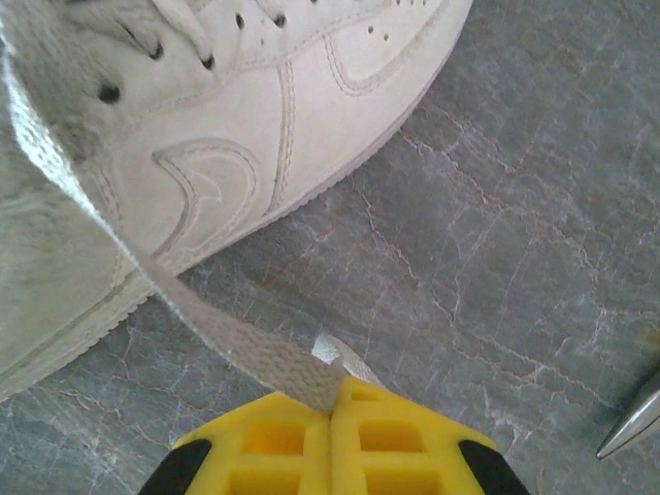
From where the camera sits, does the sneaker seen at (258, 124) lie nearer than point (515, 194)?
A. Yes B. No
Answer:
A
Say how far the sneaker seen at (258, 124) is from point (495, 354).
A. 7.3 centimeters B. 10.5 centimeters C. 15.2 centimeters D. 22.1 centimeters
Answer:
C
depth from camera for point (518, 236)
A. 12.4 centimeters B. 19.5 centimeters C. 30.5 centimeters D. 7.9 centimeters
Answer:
B
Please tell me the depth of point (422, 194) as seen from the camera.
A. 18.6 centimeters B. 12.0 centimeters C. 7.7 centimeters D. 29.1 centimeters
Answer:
A
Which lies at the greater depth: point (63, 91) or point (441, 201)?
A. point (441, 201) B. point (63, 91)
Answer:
A
